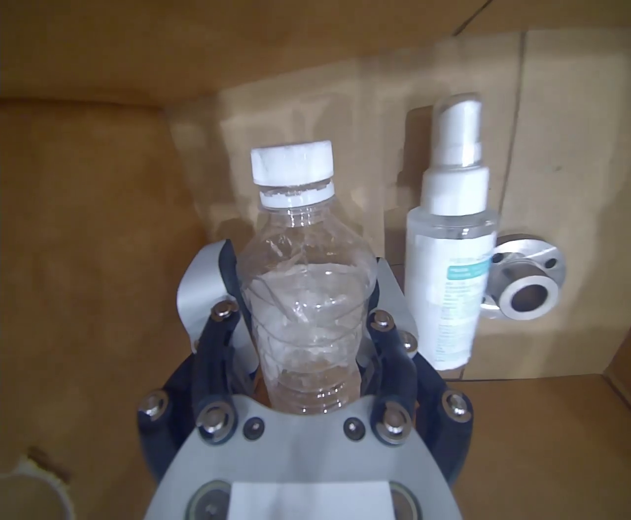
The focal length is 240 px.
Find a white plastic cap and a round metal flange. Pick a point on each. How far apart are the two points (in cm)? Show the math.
White plastic cap: pixel (456, 145), depth ≈ 9.5 cm
Round metal flange: pixel (526, 270), depth ≈ 12.0 cm
Difference across the image ≈ 7.7 cm
Depth difference = 12.0 − 9.5 = 2.5 cm
Distance = √(difference across the image² + depth difference²) = √(7.7² + 2.5²) = 8.1 cm
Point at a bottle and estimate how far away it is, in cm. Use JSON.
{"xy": [307, 273], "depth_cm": 9.0}
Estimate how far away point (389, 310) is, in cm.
10.1
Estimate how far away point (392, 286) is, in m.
0.113
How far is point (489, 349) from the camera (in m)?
0.168
